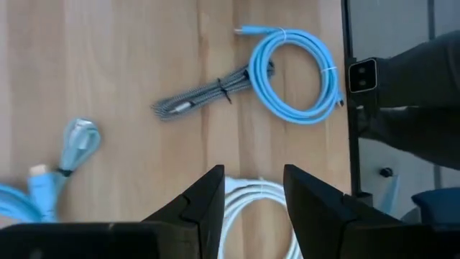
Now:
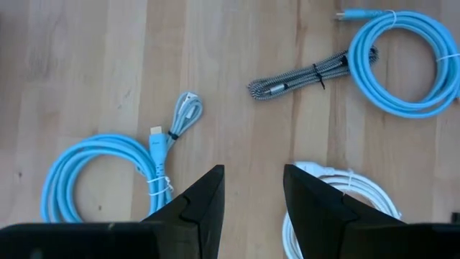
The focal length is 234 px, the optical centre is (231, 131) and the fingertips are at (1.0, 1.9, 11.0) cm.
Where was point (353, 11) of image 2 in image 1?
[249, 27]
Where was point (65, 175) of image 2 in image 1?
out of view
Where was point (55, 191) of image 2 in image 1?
out of view
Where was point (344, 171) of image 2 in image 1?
[256, 180]
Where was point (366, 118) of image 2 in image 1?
[270, 127]
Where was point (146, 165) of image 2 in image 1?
[27, 216]
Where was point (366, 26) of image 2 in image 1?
[262, 42]
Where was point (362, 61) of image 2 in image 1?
[261, 75]
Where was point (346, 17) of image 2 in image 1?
[244, 33]
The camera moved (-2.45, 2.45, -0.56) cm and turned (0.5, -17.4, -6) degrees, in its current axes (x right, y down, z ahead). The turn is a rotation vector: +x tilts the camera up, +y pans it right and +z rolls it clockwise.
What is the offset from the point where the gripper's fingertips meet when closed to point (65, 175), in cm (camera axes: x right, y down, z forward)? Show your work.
In image 1: out of view, so can't triangulate
Depth: about 26.0 cm
Right of the camera: about -18.8 cm
Down from the camera: about 5.0 cm
Offset = (right, down, depth) - fingertips = (-18.8, 5.0, 26.0) - (1.0, 1.9, 11.0) = (-19.8, 3.1, 15.0) cm
Is that point where the fingertips would close? no
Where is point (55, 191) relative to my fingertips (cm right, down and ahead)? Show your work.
In image 1: out of view, so can't triangulate
Depth: about 26.2 cm
Right of the camera: about -20.0 cm
Down from the camera: about 6.7 cm
Offset = (right, down, depth) - fingertips = (-20.0, 6.7, 26.2) - (1.0, 1.9, 11.0) = (-21.0, 4.8, 15.2) cm
Is that point where the fingertips would close? no
